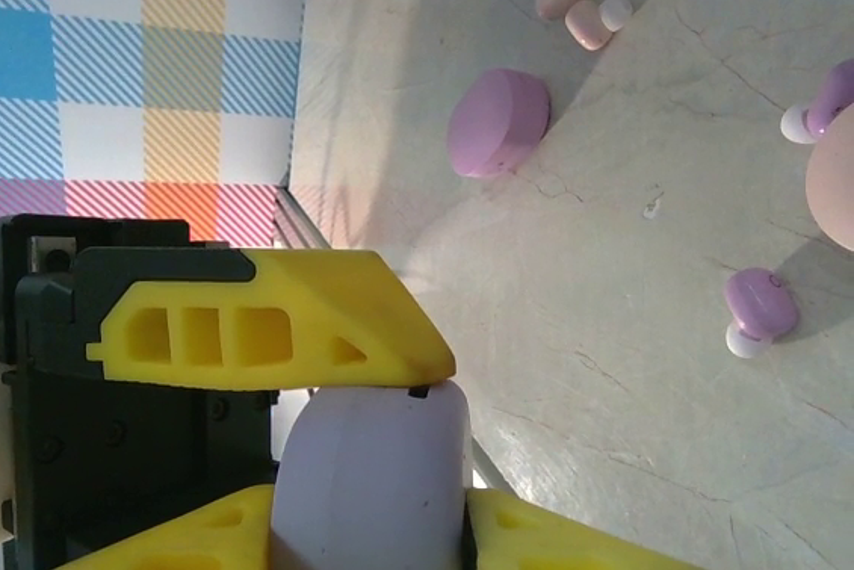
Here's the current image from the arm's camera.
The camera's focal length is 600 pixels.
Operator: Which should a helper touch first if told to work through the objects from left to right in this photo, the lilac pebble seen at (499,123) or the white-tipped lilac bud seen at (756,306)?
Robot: The lilac pebble
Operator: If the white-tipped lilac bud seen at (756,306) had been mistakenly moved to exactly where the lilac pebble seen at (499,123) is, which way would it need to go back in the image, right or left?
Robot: Right
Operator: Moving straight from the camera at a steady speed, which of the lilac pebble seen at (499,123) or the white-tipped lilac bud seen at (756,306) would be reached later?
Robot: The lilac pebble
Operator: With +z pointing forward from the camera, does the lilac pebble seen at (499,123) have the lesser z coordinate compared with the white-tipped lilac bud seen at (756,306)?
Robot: No
